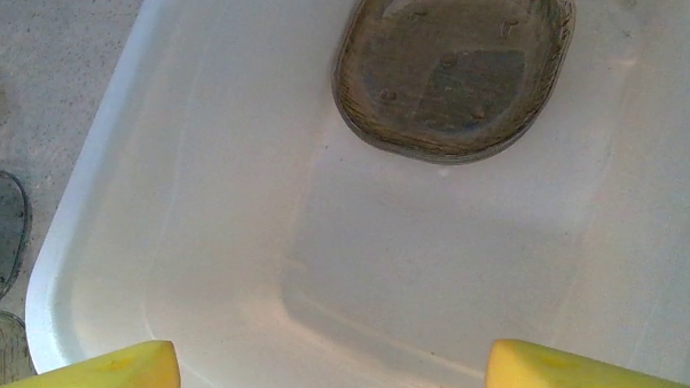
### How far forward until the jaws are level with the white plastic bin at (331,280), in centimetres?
19.4 cm

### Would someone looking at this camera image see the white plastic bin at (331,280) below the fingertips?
no

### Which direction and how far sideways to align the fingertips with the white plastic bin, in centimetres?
0.3 cm right

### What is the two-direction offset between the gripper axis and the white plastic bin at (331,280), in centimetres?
0.3 cm right and 12.5 cm down

